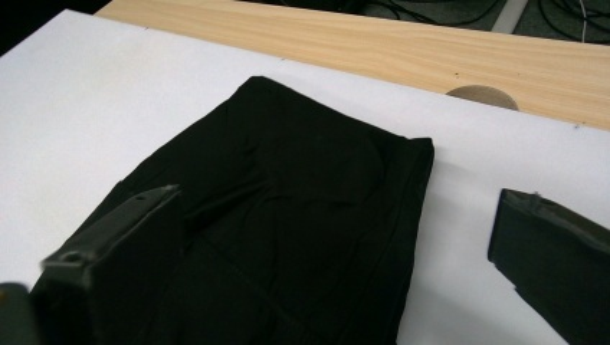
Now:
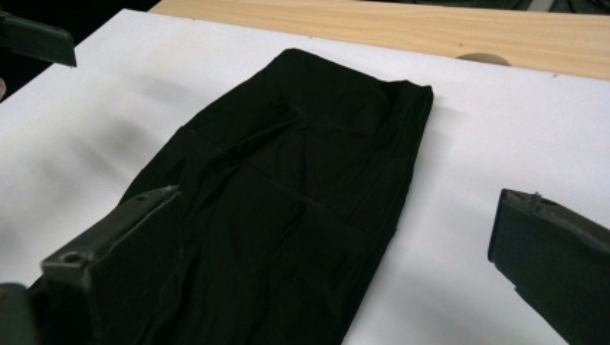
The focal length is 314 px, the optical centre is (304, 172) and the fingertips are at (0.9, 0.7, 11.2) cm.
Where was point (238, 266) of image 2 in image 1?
out of view
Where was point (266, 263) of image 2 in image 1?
out of view
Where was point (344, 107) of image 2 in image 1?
[325, 161]
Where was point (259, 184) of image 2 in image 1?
[218, 272]
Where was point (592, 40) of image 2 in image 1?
[604, 76]
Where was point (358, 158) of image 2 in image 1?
[346, 241]
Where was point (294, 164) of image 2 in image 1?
[263, 246]
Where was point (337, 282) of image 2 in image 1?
out of view
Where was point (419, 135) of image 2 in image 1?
[420, 209]
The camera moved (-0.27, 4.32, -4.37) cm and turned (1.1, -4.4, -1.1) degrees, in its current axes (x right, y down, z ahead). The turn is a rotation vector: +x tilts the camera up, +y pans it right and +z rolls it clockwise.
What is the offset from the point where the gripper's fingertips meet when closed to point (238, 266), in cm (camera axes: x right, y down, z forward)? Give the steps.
Same point in image 1: out of view, so can't triangulate
Depth: about 17.3 cm
Right of the camera = (x - centre x) * depth / focal length = (238 - 304) * 17.3 / 314 = -3.6 cm
Down from the camera = (y - centre y) * depth / focal length = (266 - 172) * 17.3 / 314 = 5.2 cm
Offset = (right, down, depth) - fingertips = (-3.6, 5.2, 17.3) - (0.9, 0.7, 11.2) = (-4.5, 4.5, 6.1) cm
Between the fingers? no
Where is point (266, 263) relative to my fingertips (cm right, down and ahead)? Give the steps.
Same point in image 1: out of view, so can't triangulate
Depth: about 16.7 cm
Right of the camera = (x - centre x) * depth / focal length = (266 - 304) * 16.7 / 314 = -2.0 cm
Down from the camera = (y - centre y) * depth / focal length = (263 - 172) * 16.7 / 314 = 4.8 cm
Offset = (right, down, depth) - fingertips = (-2.0, 4.8, 16.7) - (0.9, 0.7, 11.2) = (-2.9, 4.1, 5.5) cm
Between the fingers? no
